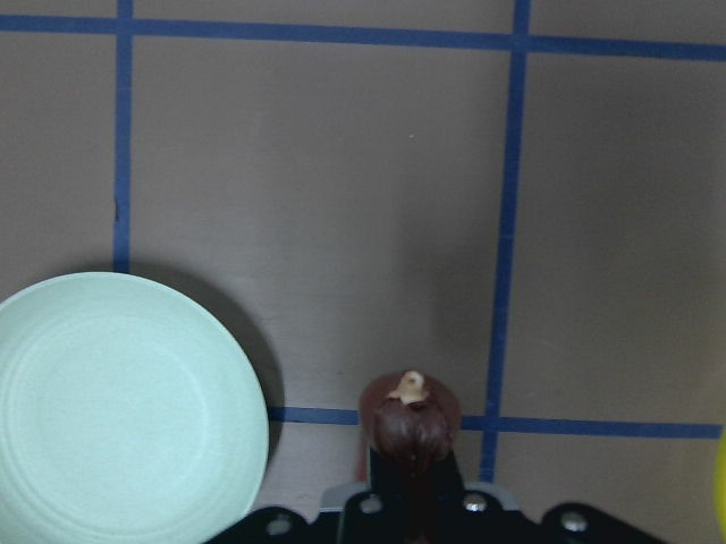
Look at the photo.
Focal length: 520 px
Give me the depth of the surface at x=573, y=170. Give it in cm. 32.6 cm.
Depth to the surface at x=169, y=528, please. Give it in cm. 33.9 cm.
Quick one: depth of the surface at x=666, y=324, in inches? 13.2 in.
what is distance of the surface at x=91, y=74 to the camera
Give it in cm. 32.2 cm.
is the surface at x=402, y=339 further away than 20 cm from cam Yes.
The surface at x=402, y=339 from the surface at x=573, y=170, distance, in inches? 5.9 in.
